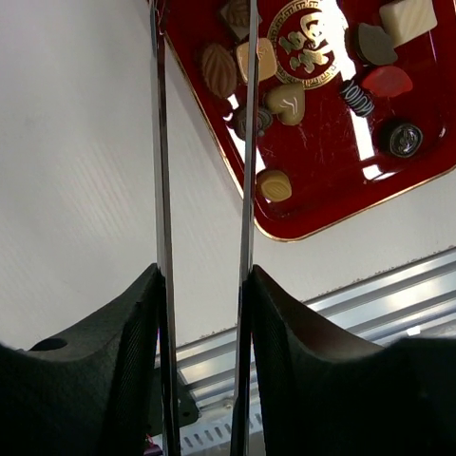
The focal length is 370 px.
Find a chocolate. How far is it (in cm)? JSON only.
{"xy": [218, 70], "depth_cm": 23.3}
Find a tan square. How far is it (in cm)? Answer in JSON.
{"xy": [267, 62], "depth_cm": 23.5}
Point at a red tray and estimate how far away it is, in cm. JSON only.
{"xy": [341, 176], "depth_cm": 27.9}
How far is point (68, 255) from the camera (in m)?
0.29
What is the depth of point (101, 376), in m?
0.06
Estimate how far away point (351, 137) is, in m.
0.27
